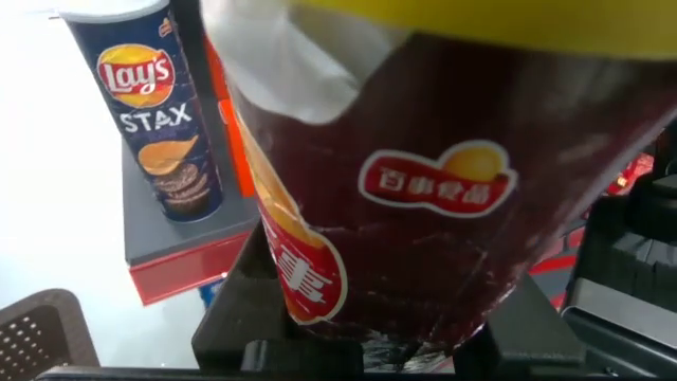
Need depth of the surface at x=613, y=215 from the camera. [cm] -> The camera sees the surface at x=613, y=215 at a depth of 47 centimetres.
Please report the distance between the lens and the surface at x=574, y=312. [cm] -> The surface at x=574, y=312 appears at a camera distance of 39 centimetres.
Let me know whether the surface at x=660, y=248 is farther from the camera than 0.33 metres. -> Yes
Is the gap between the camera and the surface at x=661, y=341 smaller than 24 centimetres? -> No
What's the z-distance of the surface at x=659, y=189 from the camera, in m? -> The surface at x=659, y=189 has a depth from the camera of 0.41 metres.
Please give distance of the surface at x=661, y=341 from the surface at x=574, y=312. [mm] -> Going straight from the surface at x=661, y=341 to the surface at x=574, y=312 covers 76 millimetres.
